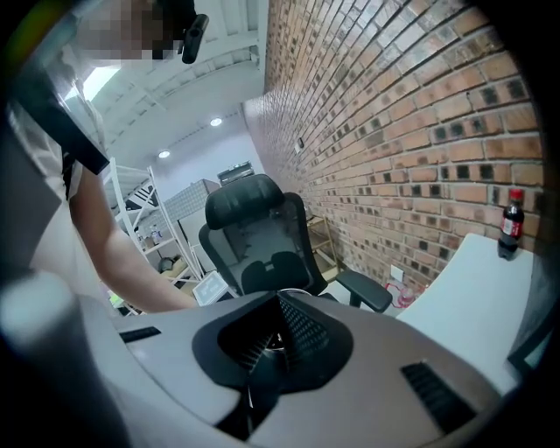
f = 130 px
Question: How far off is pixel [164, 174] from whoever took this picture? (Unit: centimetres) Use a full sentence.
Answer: Seen from the camera, pixel [164, 174] lies at a depth of 436 centimetres.

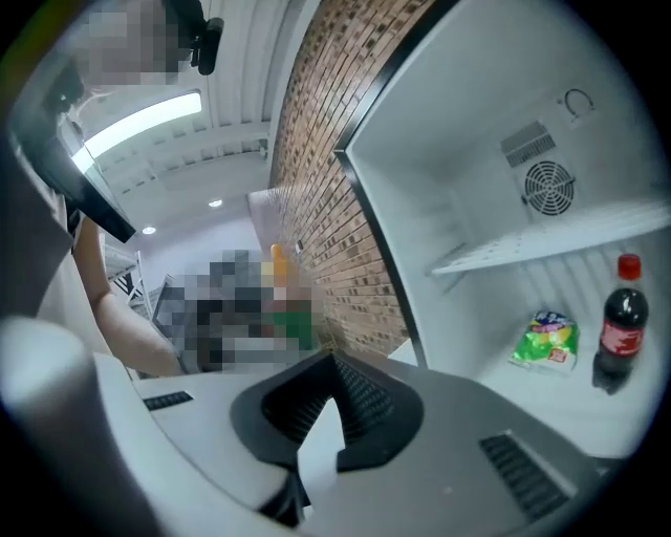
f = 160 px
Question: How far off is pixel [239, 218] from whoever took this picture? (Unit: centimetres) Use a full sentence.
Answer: Seen from the camera, pixel [239, 218] lies at a depth of 477 centimetres.

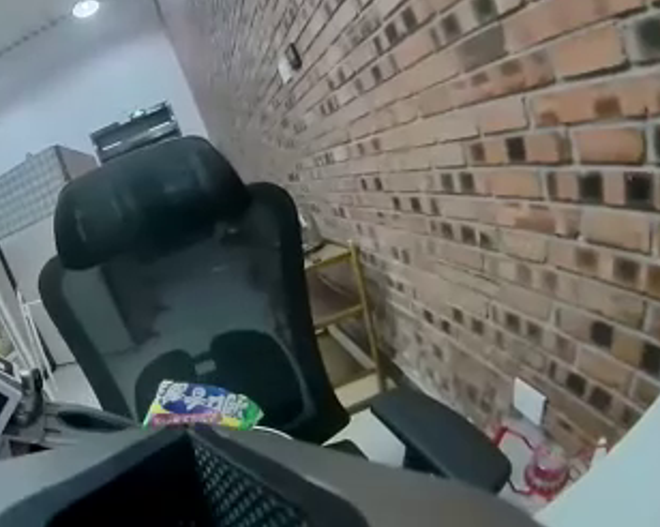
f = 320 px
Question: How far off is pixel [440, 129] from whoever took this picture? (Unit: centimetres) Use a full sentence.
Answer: Seen from the camera, pixel [440, 129] lies at a depth of 70 centimetres.

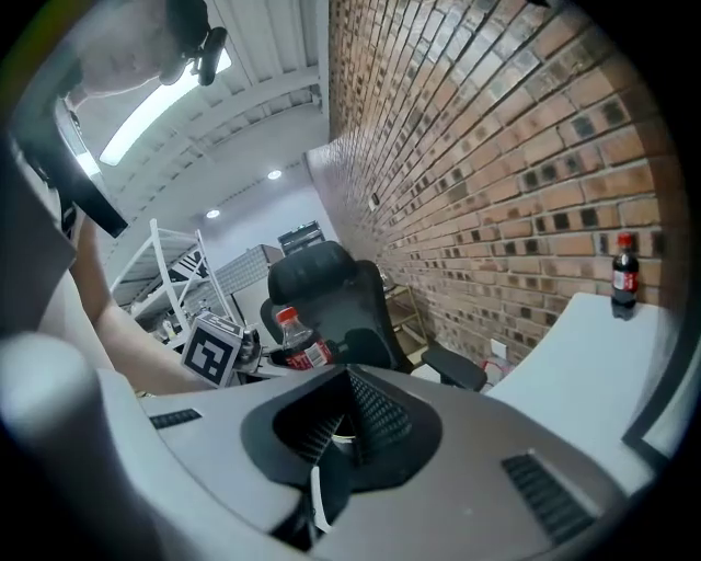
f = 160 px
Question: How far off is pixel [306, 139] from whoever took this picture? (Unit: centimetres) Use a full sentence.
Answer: Seen from the camera, pixel [306, 139] lies at a depth of 145 centimetres.

